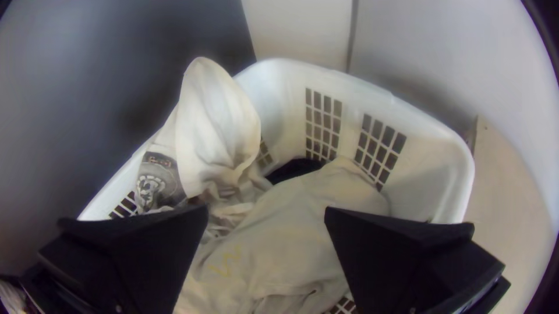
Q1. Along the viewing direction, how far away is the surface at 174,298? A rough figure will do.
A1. around 7 centimeters

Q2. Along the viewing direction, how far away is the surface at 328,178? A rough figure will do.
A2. around 35 centimeters

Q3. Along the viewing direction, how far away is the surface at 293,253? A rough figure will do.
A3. around 27 centimeters

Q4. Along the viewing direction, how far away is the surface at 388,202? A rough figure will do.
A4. around 32 centimeters

